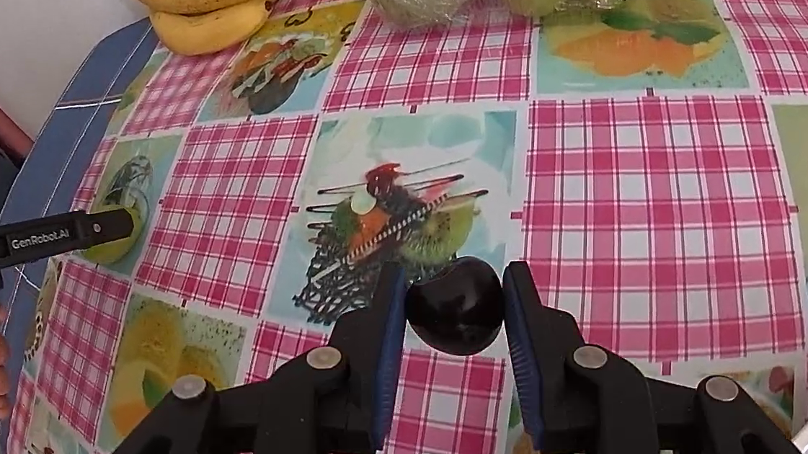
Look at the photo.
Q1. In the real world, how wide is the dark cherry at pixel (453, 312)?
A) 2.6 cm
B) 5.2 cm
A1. A

